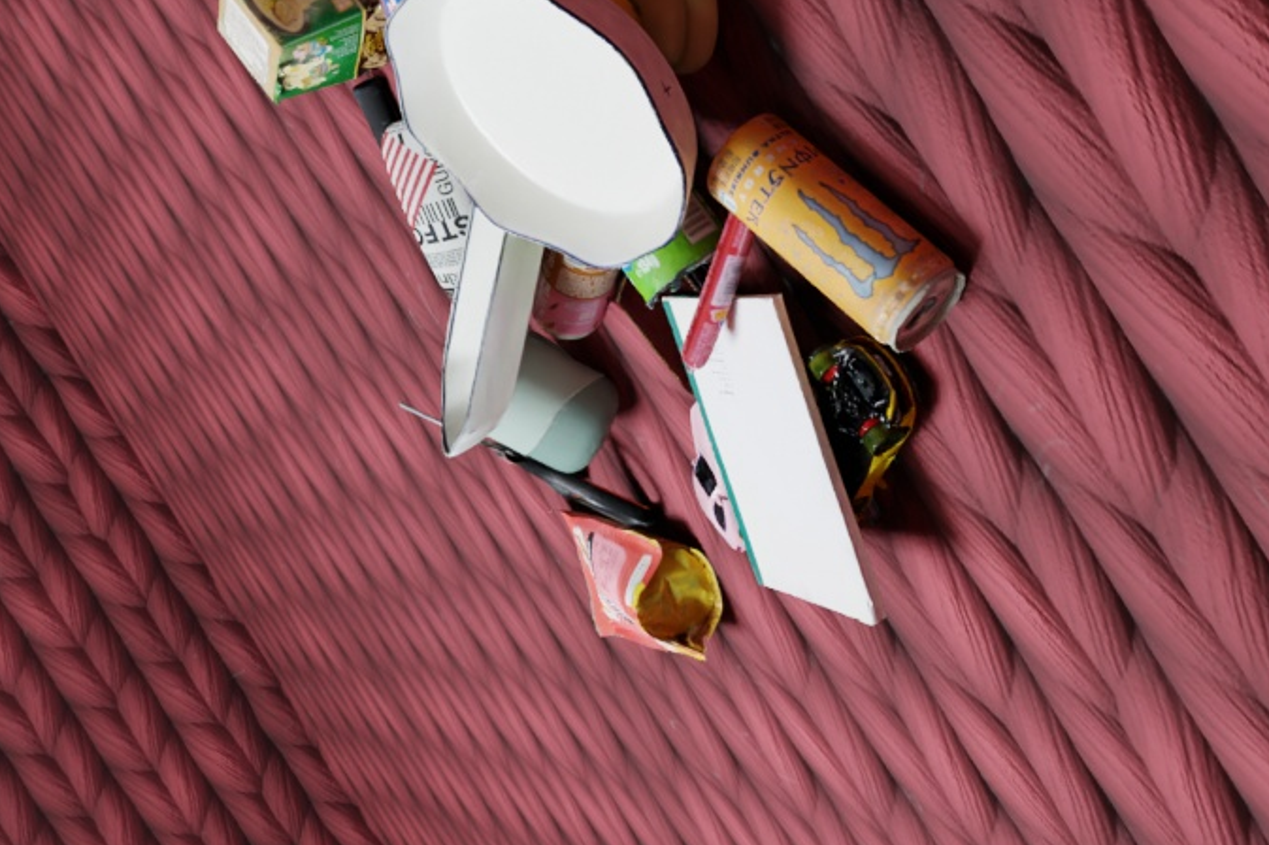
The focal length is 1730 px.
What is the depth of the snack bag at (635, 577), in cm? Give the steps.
Edges: (568, 512), (704, 659)
Actual size across the line of sight ≈ 16.6 cm
Size in the image = sqrt((704 - 568)^2 + (659 - 512)^2) = 200 px
Depth = focal length * actual size / size in the image = 1730 * 16.6 / 200 = 143.6 cm
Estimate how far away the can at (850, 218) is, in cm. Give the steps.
Edges: (726, 140), (942, 322)
Actual size across the line of sight ≈ 15.4 cm
Size in the image = sqrt((942 - 726)^2 + (322 - 140)^2) = 282 px
Depth = focal length * actual size / size in the image = 1730 * 15.4 / 282 = 94.5 cm
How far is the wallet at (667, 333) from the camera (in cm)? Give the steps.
Edges: (710, 257), (690, 391)
Actual size across the line of sight ≈ 9.2 cm
Size in the image = sqrt((710 - 690)^2 + (391 - 257)^2) = 135 px
Depth = focal length * actual size / size in the image = 1730 * 9.2 / 135 = 117.9 cm
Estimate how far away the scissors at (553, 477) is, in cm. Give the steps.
Edges: (404, 411), (655, 527)
Actual size across the line of sight ≈ 22.1 cm
Size in the image = sqrt((655 - 404)^2 + (527 - 411)^2) = 277 px
Depth = focal length * actual size / size in the image = 1730 * 22.1 / 277 = 138.0 cm
